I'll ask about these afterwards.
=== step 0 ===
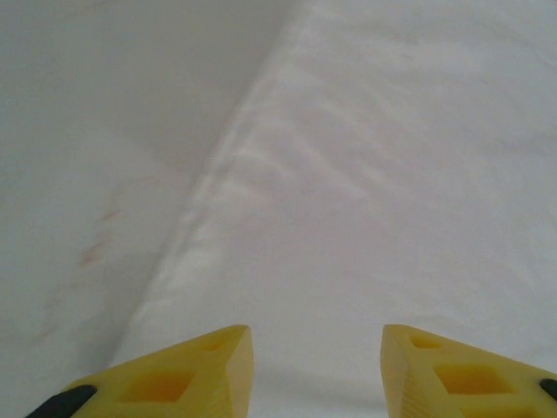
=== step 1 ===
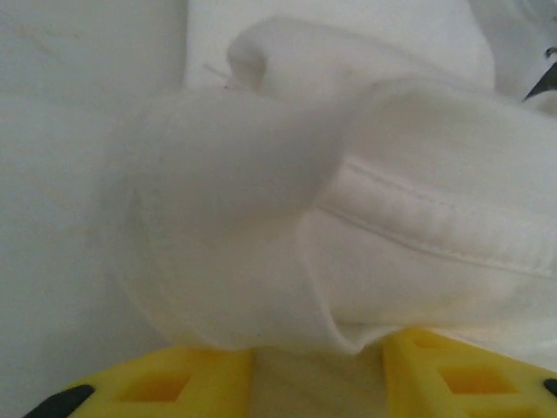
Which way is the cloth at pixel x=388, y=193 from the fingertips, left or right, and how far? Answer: right: 0.014m
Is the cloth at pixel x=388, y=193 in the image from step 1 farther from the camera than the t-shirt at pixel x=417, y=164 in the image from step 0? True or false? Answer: false
